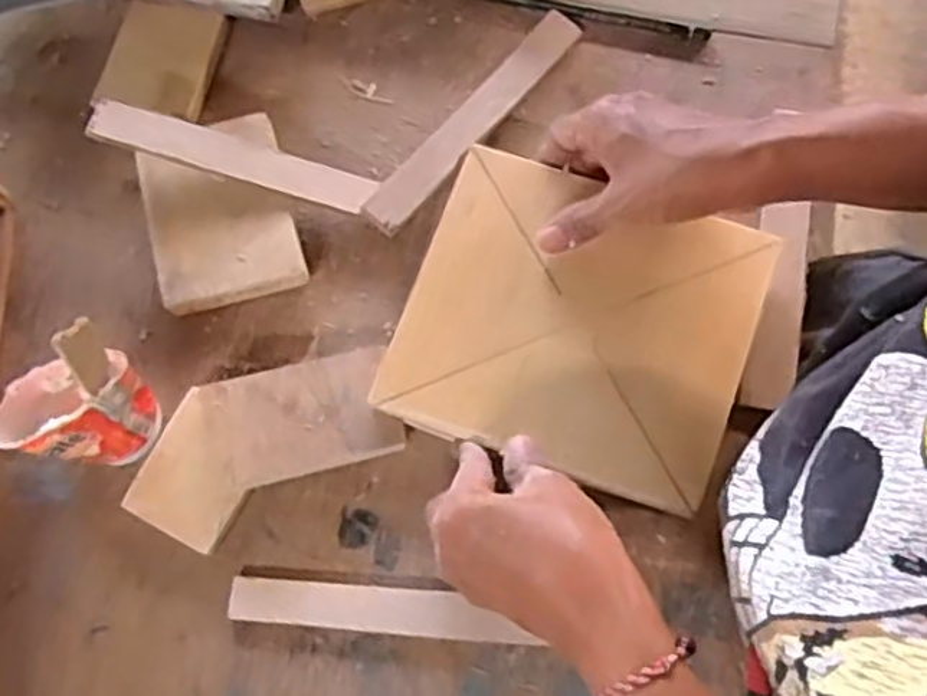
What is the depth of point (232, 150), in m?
0.469
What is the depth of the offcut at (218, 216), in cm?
48.7
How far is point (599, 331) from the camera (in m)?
0.421
